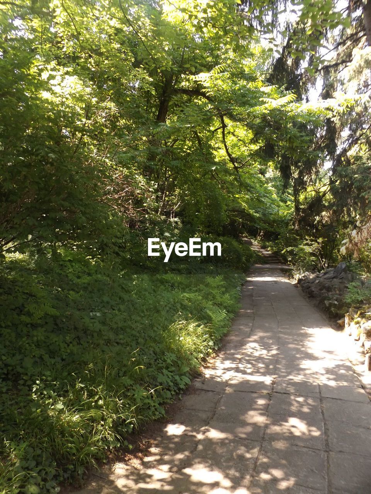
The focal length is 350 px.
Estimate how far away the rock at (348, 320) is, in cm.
692.8
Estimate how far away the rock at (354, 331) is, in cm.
634.0
